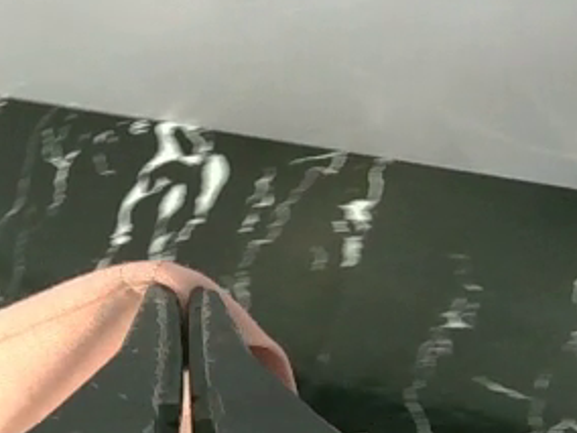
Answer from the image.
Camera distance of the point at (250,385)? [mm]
Around 98mm.

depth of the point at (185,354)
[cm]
Around 11.1cm.

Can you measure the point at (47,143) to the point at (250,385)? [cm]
Around 29.3cm.

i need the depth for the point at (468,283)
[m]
Around 0.284m.

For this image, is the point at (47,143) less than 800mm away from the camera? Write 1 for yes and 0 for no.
1

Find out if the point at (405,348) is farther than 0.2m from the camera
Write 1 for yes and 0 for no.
1

